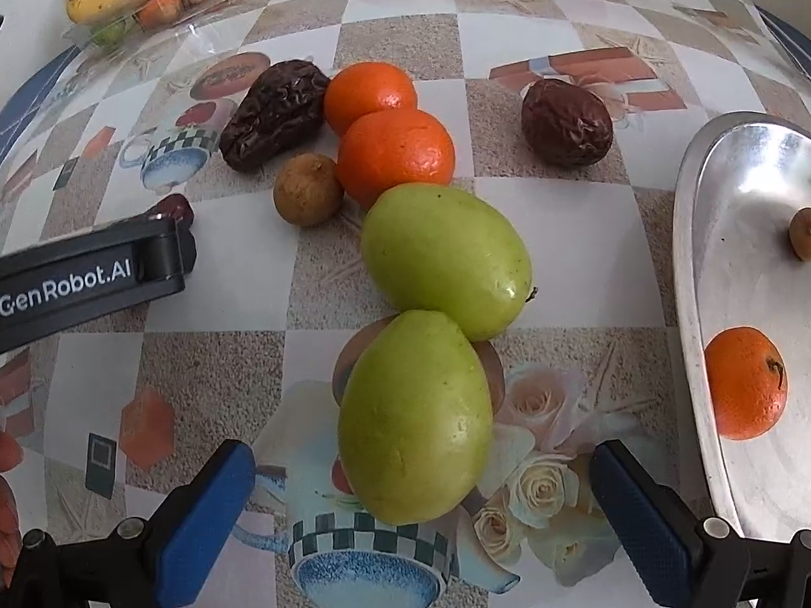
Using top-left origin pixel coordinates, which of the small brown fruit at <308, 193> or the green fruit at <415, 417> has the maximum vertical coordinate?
The green fruit

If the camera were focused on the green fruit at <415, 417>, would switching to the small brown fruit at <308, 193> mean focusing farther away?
Yes

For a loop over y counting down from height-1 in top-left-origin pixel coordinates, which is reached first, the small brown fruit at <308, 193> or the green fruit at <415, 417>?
The green fruit

